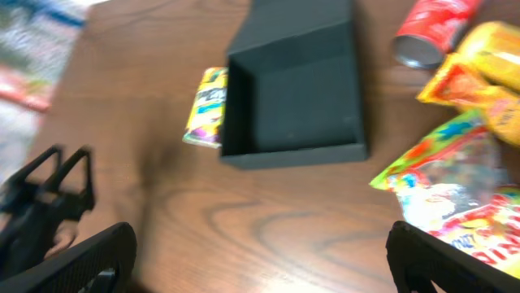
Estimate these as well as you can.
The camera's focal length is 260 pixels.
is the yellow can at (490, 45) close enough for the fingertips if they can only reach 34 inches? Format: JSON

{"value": true}

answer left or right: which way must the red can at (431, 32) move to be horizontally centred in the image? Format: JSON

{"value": "left"}

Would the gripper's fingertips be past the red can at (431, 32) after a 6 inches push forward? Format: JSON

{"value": false}

